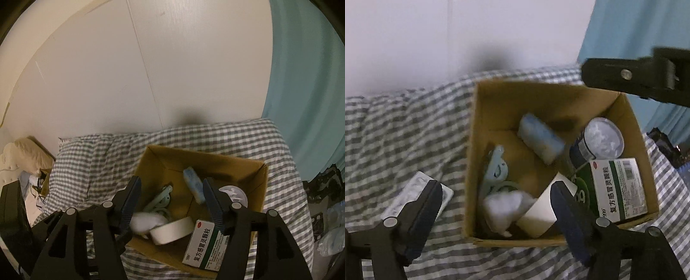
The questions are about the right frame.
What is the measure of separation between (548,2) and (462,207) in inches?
15.97

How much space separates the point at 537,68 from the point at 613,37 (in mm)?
351

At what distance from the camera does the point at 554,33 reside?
38.8cm

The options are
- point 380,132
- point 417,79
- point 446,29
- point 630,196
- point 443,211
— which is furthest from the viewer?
point 417,79

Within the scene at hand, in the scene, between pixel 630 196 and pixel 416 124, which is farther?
pixel 416 124

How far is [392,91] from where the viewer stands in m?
0.33

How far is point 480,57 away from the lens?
367 millimetres

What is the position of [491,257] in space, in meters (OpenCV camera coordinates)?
(-0.029, 0.150, 0.213)

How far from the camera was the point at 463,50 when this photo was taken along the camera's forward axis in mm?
339

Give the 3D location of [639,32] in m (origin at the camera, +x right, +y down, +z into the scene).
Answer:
(0.480, -0.396, 0.551)

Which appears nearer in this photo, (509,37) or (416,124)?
(416,124)

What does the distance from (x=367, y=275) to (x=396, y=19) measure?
39.5cm

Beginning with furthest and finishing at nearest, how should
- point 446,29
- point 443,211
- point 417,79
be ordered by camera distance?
point 417,79, point 446,29, point 443,211

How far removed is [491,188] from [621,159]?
0.544 feet

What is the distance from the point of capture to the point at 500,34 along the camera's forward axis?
344 millimetres

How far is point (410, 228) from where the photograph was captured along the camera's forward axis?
0.214ft

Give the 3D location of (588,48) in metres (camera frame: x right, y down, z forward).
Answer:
(0.206, -0.254, 0.483)

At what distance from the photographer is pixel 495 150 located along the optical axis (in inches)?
10.77

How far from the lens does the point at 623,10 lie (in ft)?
1.49

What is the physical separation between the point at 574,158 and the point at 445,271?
219 mm

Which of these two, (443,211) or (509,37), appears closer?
(443,211)

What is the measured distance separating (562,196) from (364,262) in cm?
27.6

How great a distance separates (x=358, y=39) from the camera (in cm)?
21.7
